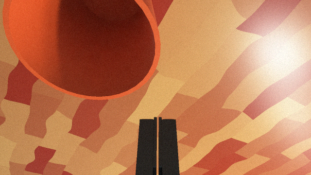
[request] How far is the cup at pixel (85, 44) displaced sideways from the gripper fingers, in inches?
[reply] 2.3 in to the left
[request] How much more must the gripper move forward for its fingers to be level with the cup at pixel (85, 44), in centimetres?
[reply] 9.5 cm
